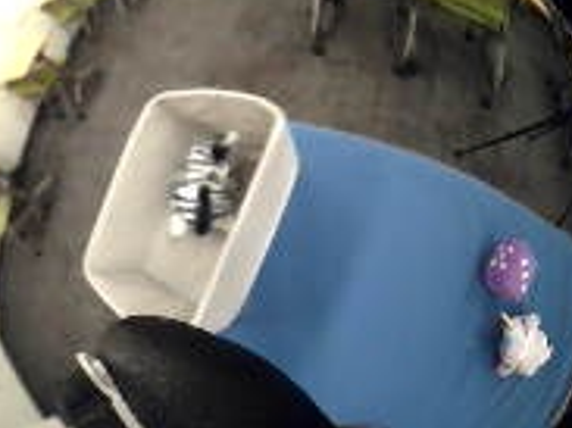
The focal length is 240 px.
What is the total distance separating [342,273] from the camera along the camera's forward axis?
0.41 meters

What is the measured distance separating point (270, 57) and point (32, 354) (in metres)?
3.12

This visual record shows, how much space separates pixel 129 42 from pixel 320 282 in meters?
2.33

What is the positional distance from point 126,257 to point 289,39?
1.52 m

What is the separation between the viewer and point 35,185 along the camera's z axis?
1.41 meters

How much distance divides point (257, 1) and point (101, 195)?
182.1 centimetres

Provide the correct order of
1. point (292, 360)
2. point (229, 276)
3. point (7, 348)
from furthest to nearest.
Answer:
1. point (7, 348)
2. point (292, 360)
3. point (229, 276)

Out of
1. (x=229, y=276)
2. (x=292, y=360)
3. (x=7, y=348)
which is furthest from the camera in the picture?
(x=7, y=348)

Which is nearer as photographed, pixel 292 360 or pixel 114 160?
pixel 292 360

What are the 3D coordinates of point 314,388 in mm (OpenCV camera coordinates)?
(78, 291, 388)

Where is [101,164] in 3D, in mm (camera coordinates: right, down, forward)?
(-1264, -357, 1342)

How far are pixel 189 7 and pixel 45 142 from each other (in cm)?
192.1

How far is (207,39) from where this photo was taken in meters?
1.39

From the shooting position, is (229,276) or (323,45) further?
(323,45)

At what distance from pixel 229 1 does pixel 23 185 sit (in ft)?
8.82

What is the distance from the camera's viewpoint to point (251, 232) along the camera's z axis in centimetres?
32.5

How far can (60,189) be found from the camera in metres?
1.36

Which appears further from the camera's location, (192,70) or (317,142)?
(192,70)

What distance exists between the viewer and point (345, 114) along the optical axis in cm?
122.9

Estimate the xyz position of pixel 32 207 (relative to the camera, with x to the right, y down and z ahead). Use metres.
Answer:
(-2.026, -0.002, 1.242)

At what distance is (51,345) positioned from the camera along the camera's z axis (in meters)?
1.20

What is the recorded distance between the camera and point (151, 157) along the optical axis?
1.193 ft

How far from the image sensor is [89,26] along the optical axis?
1480 millimetres
